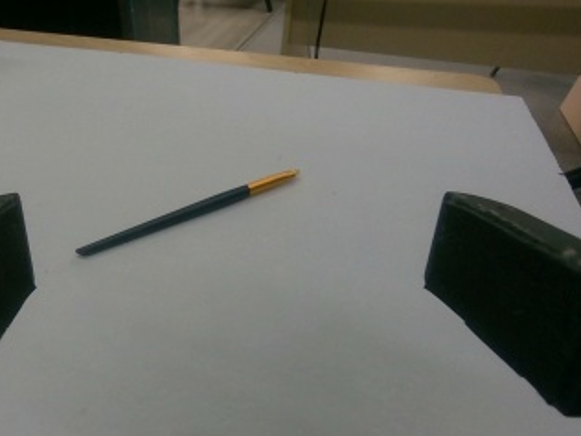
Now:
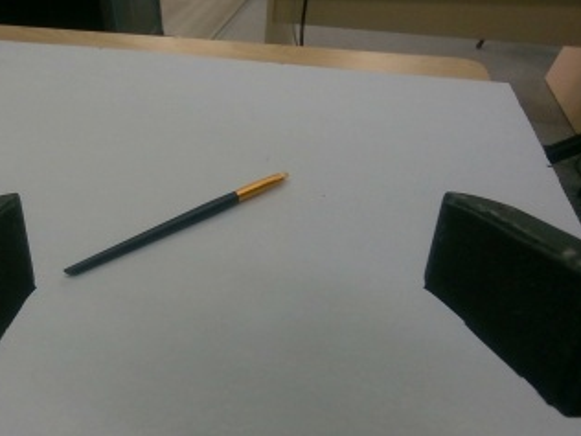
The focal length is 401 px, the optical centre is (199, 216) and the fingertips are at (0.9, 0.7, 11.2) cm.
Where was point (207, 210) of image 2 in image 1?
[218, 201]
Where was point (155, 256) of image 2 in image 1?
[165, 242]
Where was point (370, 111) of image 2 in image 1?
[382, 117]
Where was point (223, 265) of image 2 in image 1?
[231, 253]
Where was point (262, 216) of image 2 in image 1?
[271, 209]
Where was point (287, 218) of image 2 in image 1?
[297, 212]
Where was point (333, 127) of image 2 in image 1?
[345, 131]
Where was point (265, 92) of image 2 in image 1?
[279, 96]
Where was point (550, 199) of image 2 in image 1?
[561, 205]
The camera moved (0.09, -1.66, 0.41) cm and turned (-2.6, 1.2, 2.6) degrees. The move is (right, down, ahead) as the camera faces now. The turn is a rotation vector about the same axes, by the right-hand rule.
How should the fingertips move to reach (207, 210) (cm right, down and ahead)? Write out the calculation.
Same point in image 1: (218, 201)
Lens distortion: small
Without the rotation = (218, 201) rotated by (2.6, -1.2, -2.6) degrees = (209, 182)
Disparity in y = 182 − 210 = -28 px
Pixels from centre = 182 − 216 = -34 px
Depth = (focal length × move down − pixels from centre × move ahead) / disparity = (401 × (-1.66) − (-34) × 0.41) / (-28) = (-665.66 − (-13.94)) / (-28) = -651.72 / (-28) = 23.3 cm
Right of the camera = (x − centre x) × depth / focal length = (207 − 199) × 23.3 / 401 = 0.5 cm
Down from the camera = (y − centre y) × depth / focal length = (210 − 216) × 23.3 / 401 = -0.3 cm
From the fingertips = (right, down, depth) − fingertips = (0.5, -0.3, 23.3) − (0.9, 0.7, 11.2) = (-0.4, -1.0, 12.1) cm
Would closing now pinch that exact spot? no
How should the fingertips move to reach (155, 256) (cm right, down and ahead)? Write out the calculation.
Same point in image 1: (165, 242)
Lens distortion: small
Without the rotation = (165, 242) rotated by (2.6, -1.2, -2.6) degrees = (157, 226)
Disparity in y = 226 − 256 = -30 px
Pixels from centre = 226 − 216 = 10 px
Depth = (focal length × move down − pixels from centre × move ahead) / disparity = (401 × (-1.66) − 10 × 0.41) / (-30) = (-665.66 − 4.1) / (-30) = -669.76 / (-30) = 22.3 cm
Right of the camera = (x − centre x) × depth / focal length = (155 − 199) × 22.3 / 401 = -2.4 cm
Down from the camera = (y − centre y) × depth / focal length = (256 − 216) × 22.3 / 401 = 2.2 cm
From the fingertips = (right, down, depth) − fingertips = (-2.4, 2.2, 22.3) − (0.9, 0.7, 11.2) = (-3.3, 1.5, 11.1) cm
Would closing now pinch that exact spot? no
